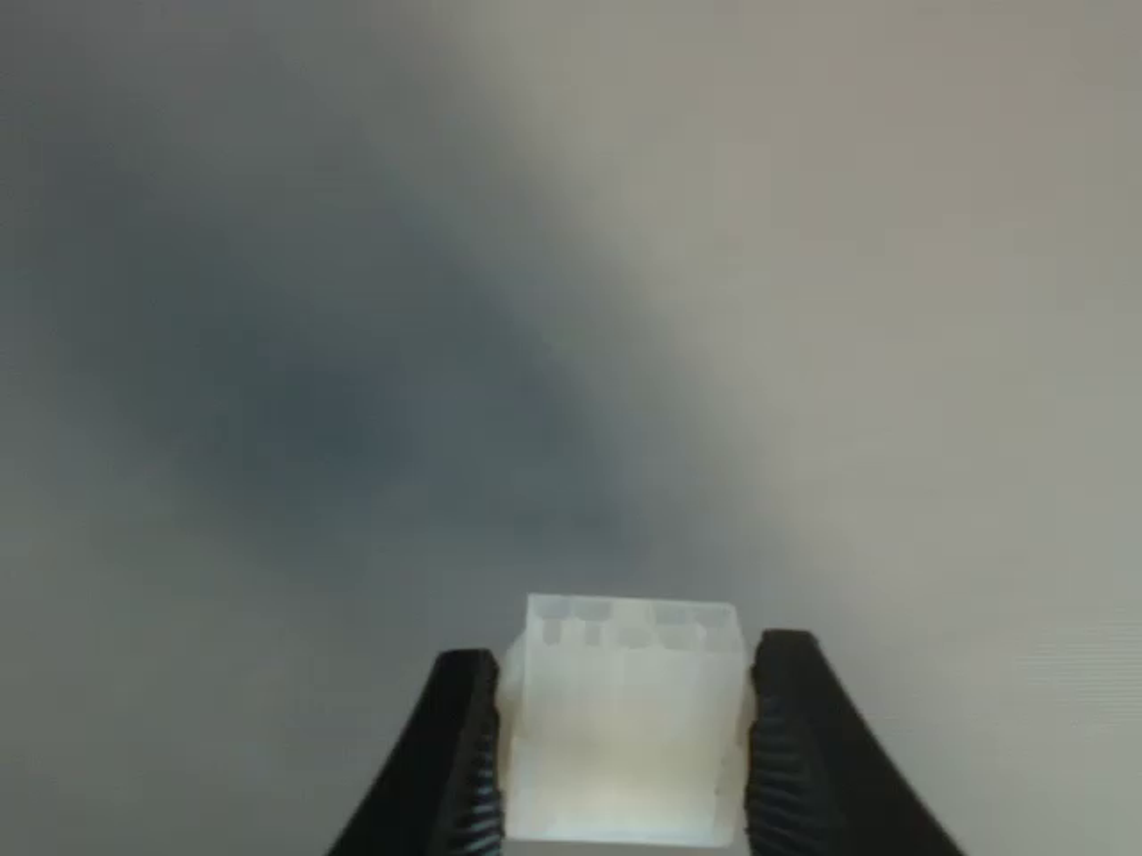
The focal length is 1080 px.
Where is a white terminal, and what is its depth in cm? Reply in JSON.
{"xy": [625, 699], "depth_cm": 11.2}
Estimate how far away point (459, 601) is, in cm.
15.3
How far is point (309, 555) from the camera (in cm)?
14.8
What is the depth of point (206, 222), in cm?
13.0
